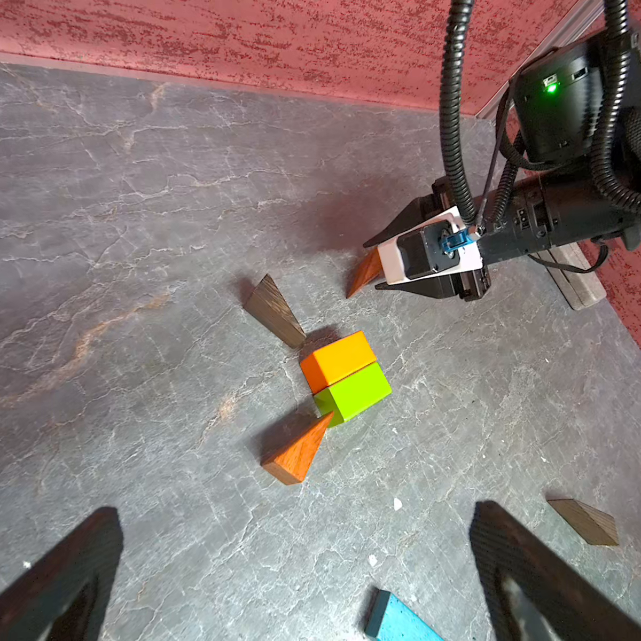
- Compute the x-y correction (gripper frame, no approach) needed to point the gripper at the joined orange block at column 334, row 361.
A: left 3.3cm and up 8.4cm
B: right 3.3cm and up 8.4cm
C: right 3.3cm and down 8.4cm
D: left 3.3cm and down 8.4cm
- C: right 3.3cm and down 8.4cm
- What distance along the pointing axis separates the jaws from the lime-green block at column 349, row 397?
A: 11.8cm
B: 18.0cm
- B: 18.0cm
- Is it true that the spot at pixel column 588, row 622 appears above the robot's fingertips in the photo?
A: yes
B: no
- B: no
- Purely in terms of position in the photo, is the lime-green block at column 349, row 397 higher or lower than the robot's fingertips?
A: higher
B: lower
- A: higher
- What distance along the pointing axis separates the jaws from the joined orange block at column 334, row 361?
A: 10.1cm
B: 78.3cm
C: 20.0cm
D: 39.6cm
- C: 20.0cm
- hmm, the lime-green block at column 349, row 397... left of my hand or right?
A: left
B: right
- B: right
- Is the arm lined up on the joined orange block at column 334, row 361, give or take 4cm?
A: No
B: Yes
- A: No
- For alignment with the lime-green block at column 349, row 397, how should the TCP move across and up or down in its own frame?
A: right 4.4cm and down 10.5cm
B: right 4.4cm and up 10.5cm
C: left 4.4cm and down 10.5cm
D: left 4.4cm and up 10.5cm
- A: right 4.4cm and down 10.5cm
